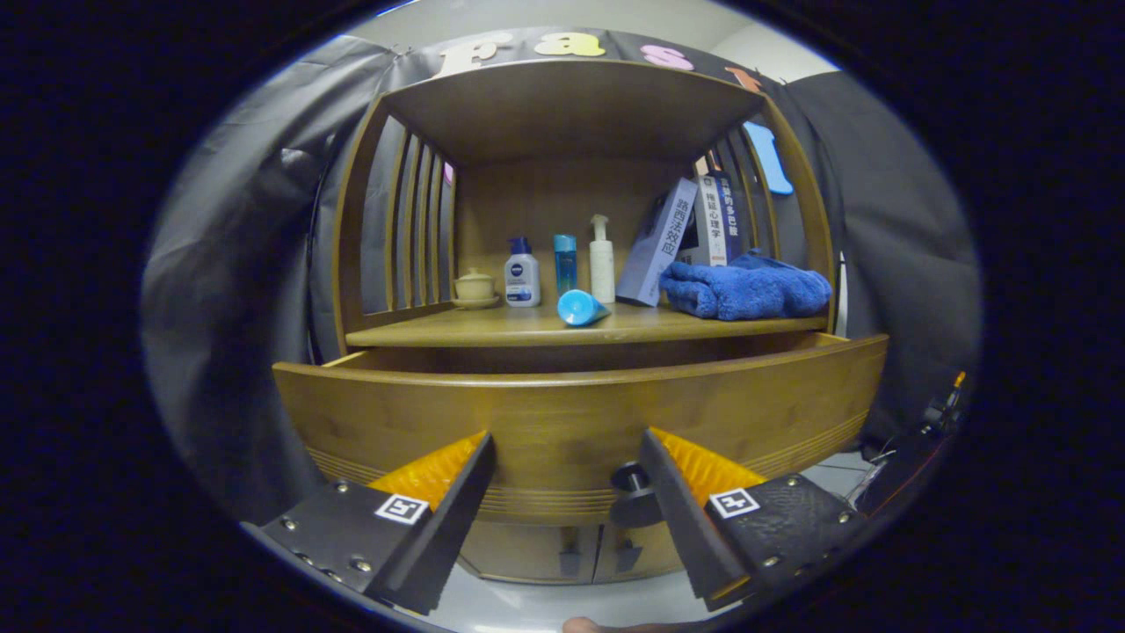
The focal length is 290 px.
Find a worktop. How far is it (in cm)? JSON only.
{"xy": [527, 332], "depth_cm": 23.5}
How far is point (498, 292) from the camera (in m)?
0.572
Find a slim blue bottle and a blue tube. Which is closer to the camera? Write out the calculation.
Slim blue bottle: pixel (565, 261), depth ~ 49.4 cm
Blue tube: pixel (580, 307), depth ~ 24.2 cm
Comparison: 24.2 < 49.4
Answer: blue tube
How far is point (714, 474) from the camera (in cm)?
9.1
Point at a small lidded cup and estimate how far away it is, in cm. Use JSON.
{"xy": [474, 287], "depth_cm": 47.5}
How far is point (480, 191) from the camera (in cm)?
53.8
